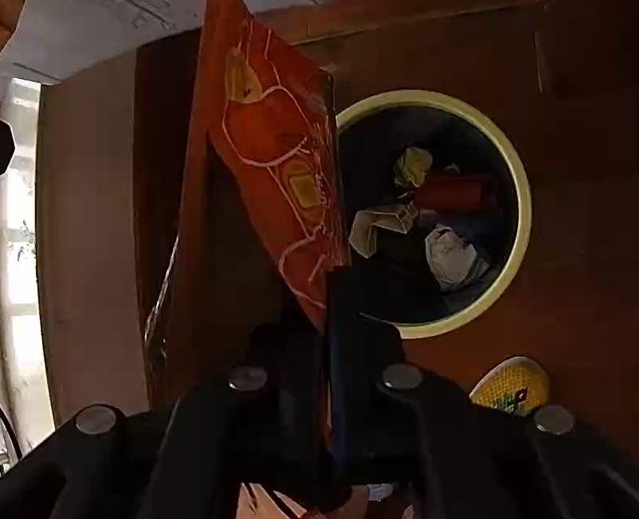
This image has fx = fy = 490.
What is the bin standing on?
A dark brown floor
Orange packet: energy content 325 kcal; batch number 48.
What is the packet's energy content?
The orange packet's energy content is 325 kcal.
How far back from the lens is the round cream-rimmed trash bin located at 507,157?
approximately 42.8 cm
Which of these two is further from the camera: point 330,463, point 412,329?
point 412,329
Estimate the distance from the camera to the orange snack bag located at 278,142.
approximately 10.7 cm
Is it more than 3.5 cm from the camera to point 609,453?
yep
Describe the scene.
A black gripper is holding an orange packet with white and yellow markings, next to an open round bin containing crumpled scraps and a reddish item. The floor is dark brown, and the tip of a yellow shoe shows near the gripper. Bright light comes in at the left edge.
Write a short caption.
A black gripper holds an orange packet beside a round bin with a pale rim.
